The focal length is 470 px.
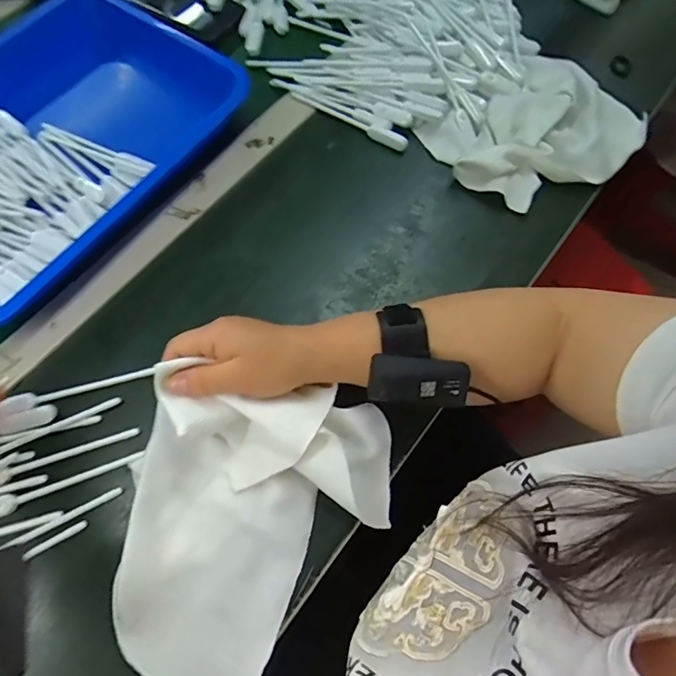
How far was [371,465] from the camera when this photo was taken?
0.368 m

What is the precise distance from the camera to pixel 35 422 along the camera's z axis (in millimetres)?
378

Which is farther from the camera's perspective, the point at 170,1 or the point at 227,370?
the point at 170,1

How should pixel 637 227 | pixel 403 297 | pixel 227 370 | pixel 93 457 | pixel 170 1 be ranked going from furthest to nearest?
pixel 637 227 → pixel 170 1 → pixel 403 297 → pixel 93 457 → pixel 227 370

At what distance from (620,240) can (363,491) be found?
116.7 cm

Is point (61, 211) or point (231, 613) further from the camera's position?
point (61, 211)

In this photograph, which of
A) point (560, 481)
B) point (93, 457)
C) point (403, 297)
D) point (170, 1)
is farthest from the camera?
point (170, 1)

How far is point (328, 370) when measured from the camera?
0.358m

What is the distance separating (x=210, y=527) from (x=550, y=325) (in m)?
0.294

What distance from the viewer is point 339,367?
1.177ft

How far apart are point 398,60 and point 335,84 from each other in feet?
0.241

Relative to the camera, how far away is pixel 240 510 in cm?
34.8

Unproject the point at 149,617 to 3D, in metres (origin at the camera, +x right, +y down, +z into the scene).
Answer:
(-0.134, 0.198, 0.330)

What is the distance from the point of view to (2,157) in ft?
1.533

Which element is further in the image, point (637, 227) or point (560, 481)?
point (637, 227)

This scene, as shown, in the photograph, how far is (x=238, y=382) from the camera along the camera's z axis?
1.108 feet

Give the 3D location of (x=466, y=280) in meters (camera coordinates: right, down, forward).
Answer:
(0.125, -0.056, 0.452)

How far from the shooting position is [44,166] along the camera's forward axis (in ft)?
1.536

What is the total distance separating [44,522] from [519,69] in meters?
0.621

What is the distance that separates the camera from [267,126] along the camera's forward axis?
50.8 centimetres

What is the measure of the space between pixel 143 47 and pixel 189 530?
51.8 centimetres

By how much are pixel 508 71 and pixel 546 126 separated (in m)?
0.080

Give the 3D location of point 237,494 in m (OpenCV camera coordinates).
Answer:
(-0.075, 0.118, 0.349)
